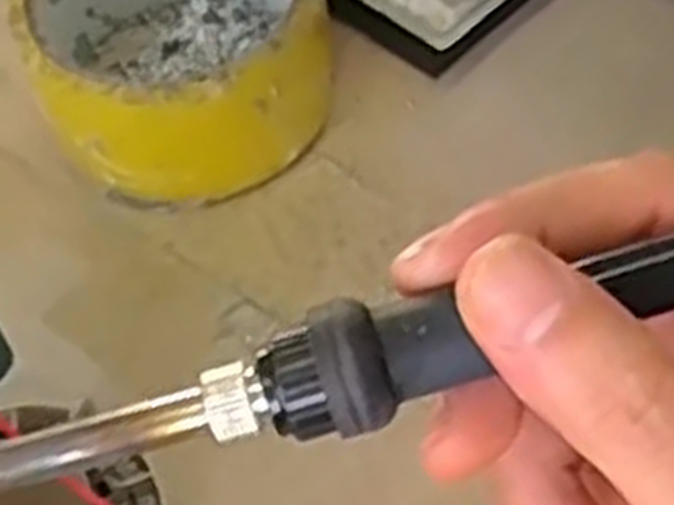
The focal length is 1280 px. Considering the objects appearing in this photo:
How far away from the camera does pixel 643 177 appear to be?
0.226 metres

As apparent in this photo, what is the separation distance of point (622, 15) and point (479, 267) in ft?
0.748

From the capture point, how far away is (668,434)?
0.196 meters

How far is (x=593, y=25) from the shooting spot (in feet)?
1.315

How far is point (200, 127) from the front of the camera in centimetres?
34.5

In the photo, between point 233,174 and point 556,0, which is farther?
point 556,0

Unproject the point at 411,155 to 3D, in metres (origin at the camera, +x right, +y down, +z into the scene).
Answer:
(0.022, -0.029, 0.377)

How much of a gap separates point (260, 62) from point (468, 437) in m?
0.154

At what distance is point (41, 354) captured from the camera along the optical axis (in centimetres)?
35.3

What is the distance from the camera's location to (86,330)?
0.356m

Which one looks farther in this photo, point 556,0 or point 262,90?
point 556,0

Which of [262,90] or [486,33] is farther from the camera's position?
[486,33]

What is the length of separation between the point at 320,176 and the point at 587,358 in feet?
0.617

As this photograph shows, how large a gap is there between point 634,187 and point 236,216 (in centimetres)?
16.8

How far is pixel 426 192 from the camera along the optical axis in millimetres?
368

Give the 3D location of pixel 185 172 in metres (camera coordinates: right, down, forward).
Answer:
(-0.042, -0.022, 0.359)

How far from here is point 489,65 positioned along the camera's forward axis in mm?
395

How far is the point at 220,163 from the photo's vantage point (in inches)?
14.12

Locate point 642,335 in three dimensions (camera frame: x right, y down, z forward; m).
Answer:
(0.048, 0.013, 0.200)

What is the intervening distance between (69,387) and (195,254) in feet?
0.167

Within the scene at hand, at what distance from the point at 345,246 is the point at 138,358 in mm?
64
